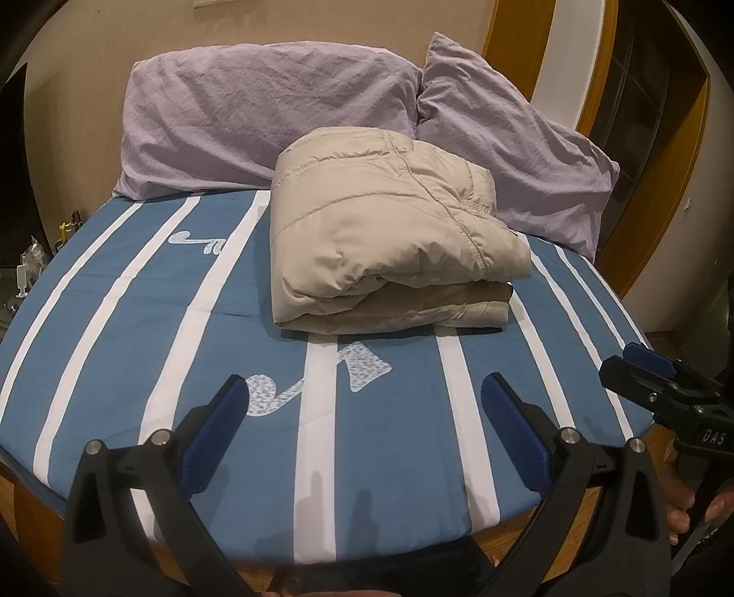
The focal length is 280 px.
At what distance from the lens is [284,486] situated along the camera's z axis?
0.162m

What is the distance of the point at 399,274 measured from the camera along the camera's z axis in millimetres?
238

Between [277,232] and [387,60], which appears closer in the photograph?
[277,232]

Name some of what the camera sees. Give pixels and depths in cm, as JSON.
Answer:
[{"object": "beige padded jacket", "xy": [390, 230], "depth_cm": 22.9}]

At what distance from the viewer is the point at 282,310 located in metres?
0.237

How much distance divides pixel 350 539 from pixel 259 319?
212mm

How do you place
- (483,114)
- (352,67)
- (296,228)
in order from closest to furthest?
(296,228) < (352,67) < (483,114)

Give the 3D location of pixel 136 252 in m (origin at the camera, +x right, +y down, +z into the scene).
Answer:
(-0.321, -0.066, 0.295)

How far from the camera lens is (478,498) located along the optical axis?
0.172 metres

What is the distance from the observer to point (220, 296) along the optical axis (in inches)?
10.85

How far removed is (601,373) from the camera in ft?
0.376

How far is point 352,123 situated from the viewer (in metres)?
0.428

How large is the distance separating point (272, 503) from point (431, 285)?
23.6 centimetres

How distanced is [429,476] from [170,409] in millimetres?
214

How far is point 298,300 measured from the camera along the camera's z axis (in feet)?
0.757

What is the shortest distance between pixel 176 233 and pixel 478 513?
0.485m

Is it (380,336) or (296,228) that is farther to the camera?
(380,336)

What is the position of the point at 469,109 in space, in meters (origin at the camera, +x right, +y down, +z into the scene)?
(0.202, -0.371, 0.433)
